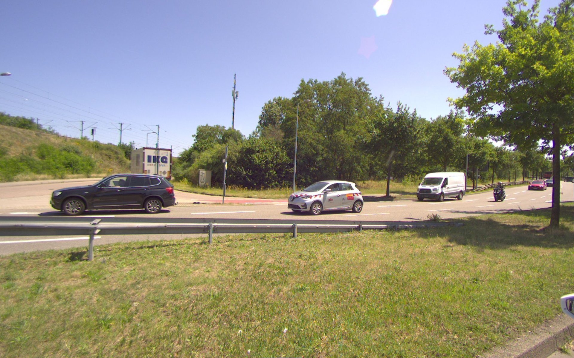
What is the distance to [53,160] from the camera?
3650 cm

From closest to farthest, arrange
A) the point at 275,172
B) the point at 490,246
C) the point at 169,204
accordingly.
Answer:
the point at 490,246 → the point at 169,204 → the point at 275,172

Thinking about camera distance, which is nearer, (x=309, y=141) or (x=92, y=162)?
(x=309, y=141)

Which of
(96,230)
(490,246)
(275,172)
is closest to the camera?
(96,230)

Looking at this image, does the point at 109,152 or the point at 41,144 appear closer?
the point at 41,144

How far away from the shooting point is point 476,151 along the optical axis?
38983mm

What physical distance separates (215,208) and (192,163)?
1092 inches

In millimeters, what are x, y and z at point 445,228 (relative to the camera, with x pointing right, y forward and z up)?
(4627, 8689, -1337)

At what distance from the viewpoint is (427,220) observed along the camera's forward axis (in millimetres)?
9411

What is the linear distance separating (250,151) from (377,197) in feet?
46.7

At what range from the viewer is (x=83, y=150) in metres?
50.4

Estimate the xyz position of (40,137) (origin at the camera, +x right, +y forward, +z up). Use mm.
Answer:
(-37121, 43956, 6359)

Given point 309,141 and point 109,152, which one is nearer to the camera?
point 309,141

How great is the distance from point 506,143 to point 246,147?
24.5 meters

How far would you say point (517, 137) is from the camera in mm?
11185

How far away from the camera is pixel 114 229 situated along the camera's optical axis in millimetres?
5457

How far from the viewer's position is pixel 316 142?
3304cm

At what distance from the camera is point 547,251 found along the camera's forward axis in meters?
5.80

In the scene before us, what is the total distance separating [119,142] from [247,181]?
47.7 metres

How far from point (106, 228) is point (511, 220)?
12.7 metres

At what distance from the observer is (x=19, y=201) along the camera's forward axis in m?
14.9

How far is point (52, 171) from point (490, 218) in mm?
42755

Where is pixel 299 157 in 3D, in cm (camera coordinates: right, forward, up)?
(117, 3433, 270)
